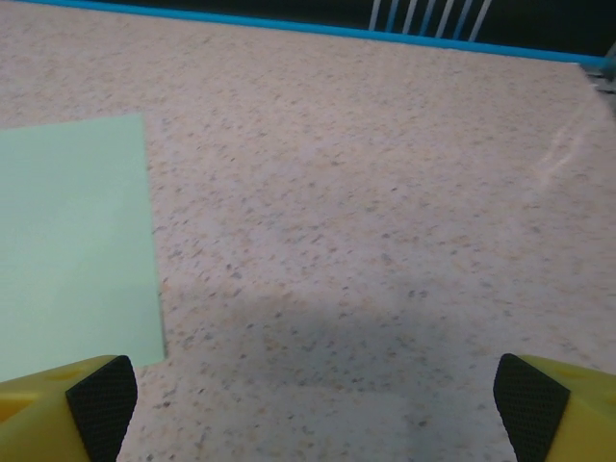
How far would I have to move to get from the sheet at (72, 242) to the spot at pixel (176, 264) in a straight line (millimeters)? Approximately 60 mm
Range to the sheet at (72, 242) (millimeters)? Approximately 206 mm
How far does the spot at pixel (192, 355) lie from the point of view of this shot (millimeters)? Approximately 175 mm
